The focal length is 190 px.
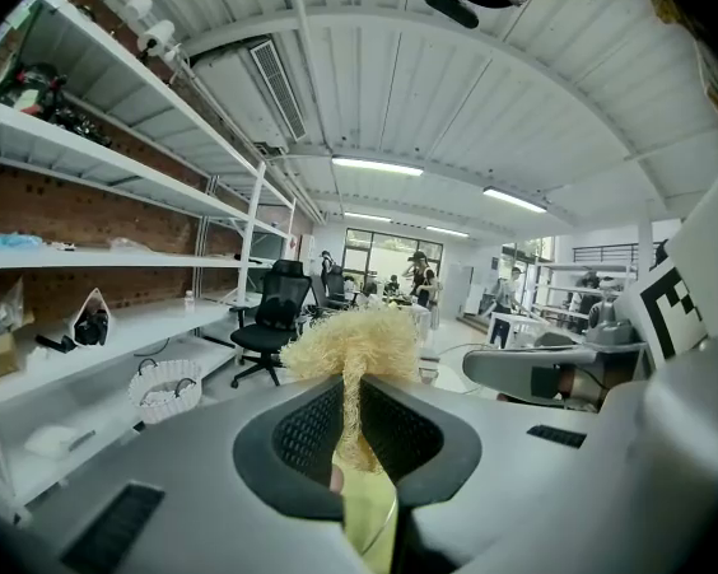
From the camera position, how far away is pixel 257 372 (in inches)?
63.33

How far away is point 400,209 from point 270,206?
10.163 ft

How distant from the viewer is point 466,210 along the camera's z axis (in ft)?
13.173

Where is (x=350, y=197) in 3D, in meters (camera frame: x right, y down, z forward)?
(-0.190, -2.191, 4.430)

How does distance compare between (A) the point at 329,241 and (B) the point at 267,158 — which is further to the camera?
(A) the point at 329,241

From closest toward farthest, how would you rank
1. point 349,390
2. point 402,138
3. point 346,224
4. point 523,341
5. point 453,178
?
point 349,390, point 402,138, point 453,178, point 523,341, point 346,224

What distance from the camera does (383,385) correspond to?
0.296 ft

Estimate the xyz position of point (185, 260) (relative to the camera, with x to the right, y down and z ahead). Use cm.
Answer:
(-105.5, -15.6, 90.8)

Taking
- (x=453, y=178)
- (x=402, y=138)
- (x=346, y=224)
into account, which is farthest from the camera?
(x=346, y=224)

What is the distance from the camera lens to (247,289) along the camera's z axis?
2.567 metres

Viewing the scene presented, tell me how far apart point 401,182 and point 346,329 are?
13.010ft

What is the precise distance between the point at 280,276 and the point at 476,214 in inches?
179.81

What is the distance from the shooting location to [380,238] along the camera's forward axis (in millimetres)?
5204

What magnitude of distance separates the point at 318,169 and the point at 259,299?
2.724m

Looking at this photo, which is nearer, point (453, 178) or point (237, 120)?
point (237, 120)

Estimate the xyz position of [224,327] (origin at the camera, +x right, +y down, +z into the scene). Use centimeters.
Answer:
(-163.5, 51.3, 202.2)

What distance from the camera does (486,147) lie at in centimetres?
185.1

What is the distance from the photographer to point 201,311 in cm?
125.9

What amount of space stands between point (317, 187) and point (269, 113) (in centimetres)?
280.7

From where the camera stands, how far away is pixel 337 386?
9.2 cm

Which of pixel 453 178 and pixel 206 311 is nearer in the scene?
pixel 206 311

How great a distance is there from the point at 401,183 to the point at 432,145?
4.379 ft

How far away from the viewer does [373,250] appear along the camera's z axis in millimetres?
5252
